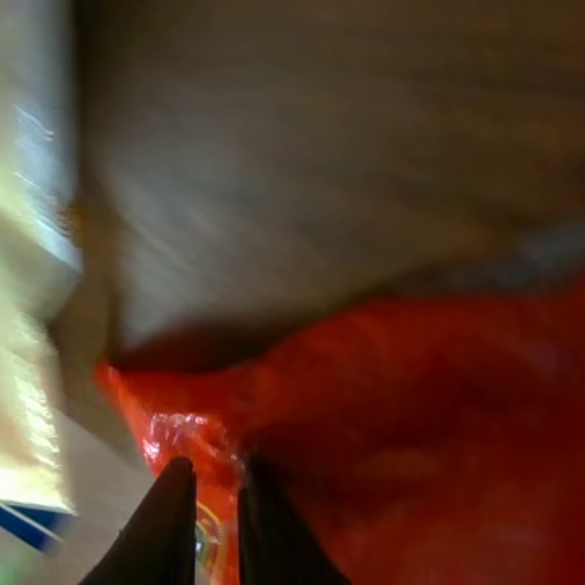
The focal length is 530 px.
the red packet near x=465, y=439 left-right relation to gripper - right
